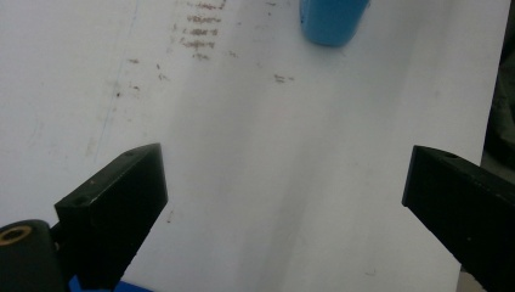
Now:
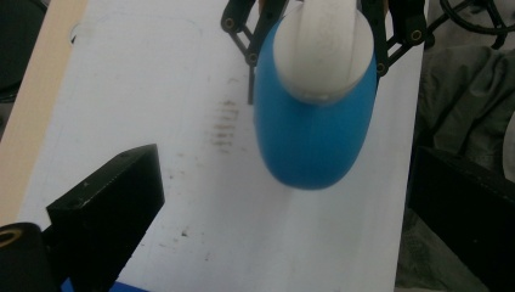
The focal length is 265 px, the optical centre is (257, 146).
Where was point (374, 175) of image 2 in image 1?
[437, 97]
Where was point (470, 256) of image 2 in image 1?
on the gripper
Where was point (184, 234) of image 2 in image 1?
hidden
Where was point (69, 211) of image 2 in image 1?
on the gripper
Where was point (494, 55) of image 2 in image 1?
out of view
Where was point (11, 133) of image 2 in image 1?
out of view
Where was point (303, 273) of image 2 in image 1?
[319, 242]
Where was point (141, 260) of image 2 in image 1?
hidden
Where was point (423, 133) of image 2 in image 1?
hidden
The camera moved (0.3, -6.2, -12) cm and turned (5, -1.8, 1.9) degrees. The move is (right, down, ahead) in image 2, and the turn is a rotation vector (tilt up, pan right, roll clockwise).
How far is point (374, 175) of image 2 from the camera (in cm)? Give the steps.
In image 1: (437, 97)
Lens distortion: small
Corrected for the turn = (437, 97) rotated by (-5, 1.8, -1.9) degrees = (446, 114)
Shift in x = 446 - 374 = 72 px
Pixels from centre = 446 - 257 = 189 px
Depth = (focal length * move right - pixels from centre * move ahead) / shift = (265 * 0.3 - 189 * (-12)) / 72 = (79.5 - (-2268)) / 72 = 2347.5 / 72 = 32.6 cm
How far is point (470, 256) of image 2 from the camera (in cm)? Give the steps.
In image 1: it moves with the camera, so can't triangulate
Depth ≈ 6.9 cm
